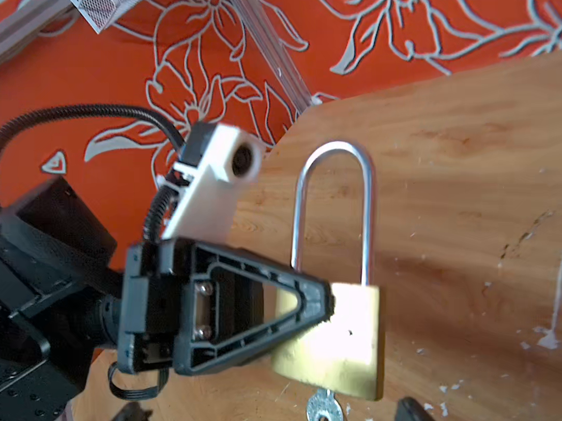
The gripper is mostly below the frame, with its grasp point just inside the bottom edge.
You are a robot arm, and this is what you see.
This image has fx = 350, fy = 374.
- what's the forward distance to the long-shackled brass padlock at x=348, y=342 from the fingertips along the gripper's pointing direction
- 2.1 in
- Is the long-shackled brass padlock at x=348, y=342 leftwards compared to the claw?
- No
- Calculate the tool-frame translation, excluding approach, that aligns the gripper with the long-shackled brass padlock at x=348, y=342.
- 1.4 in to the right, 1.2 in down
